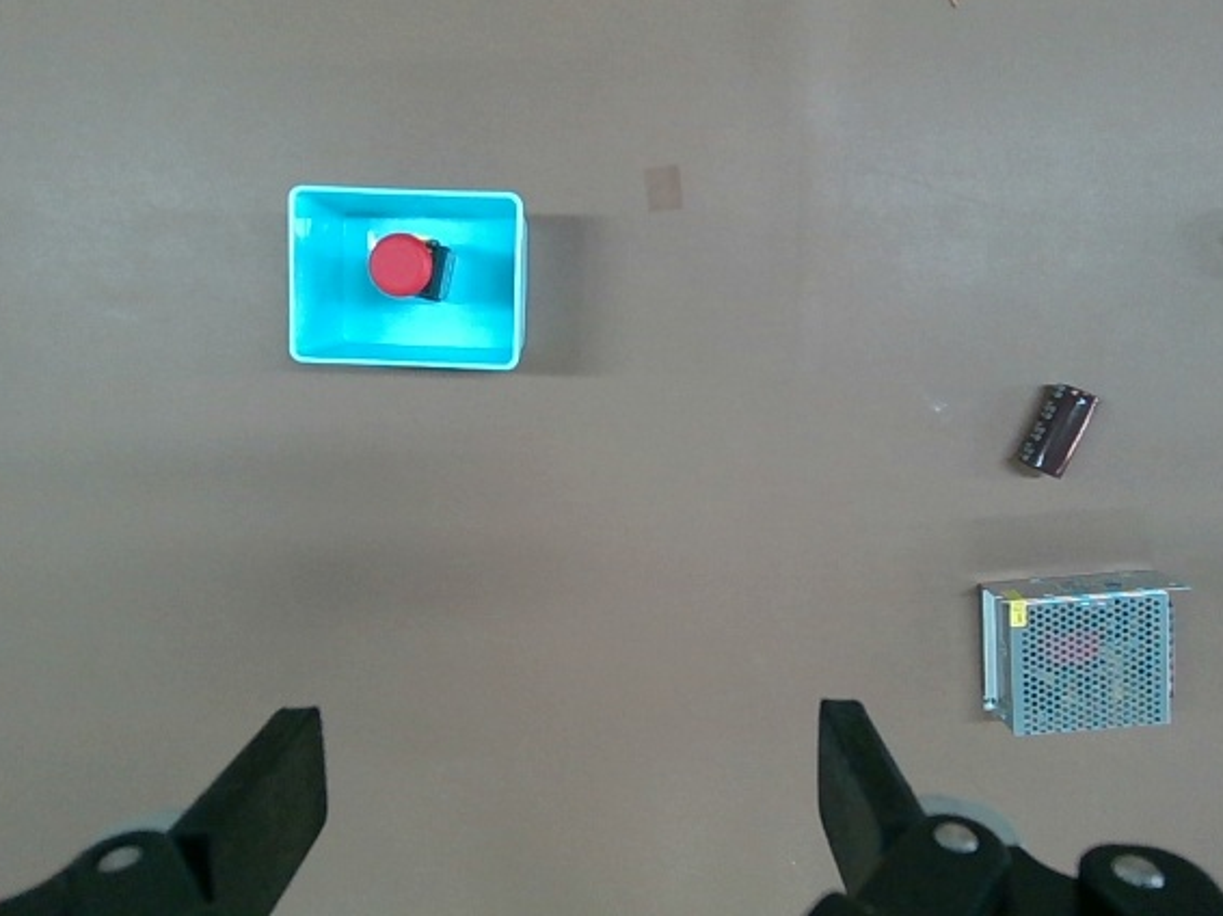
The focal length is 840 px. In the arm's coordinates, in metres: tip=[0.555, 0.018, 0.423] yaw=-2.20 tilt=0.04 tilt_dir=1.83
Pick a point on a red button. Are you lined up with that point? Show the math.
Red button: at (400, 266)
Where the gripper would land: (632, 420)
Gap right in the image ~ -0.136 m
Gap up in the image ~ 0.105 m
Image right, in the arm's axes = (cos(yaw), sin(yaw)) = (cos(-2.20), sin(-2.20)) = (-0.589, -0.808)
Image up, in the arm's axes = (-sin(yaw), cos(yaw)) = (0.808, -0.589)
Move = gap right * image right + gap up * image up = -0.136 * (-0.589, -0.808) + 0.105 * (0.808, -0.589) = (0.165, 0.048) m
Target = tip + move = (0.555, 0.018) + (0.165, 0.048) = (0.720, 0.066) m
Distance to move = sqrt(0.165**2 + 0.048**2) = 0.172 m
Lined up (within 0.02 m)? 0.172 >= 0.02, so no
